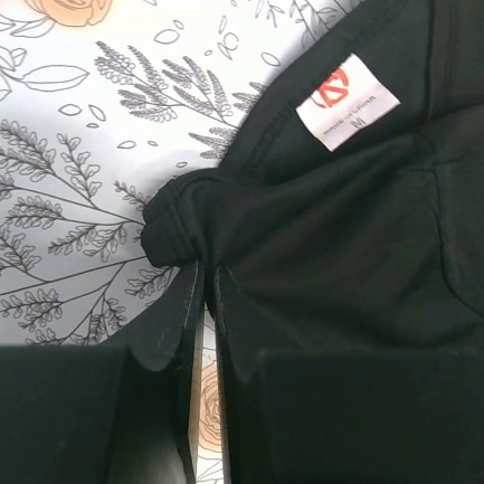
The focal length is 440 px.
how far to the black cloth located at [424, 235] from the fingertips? 10.1 cm.
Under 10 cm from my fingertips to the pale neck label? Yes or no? Yes.
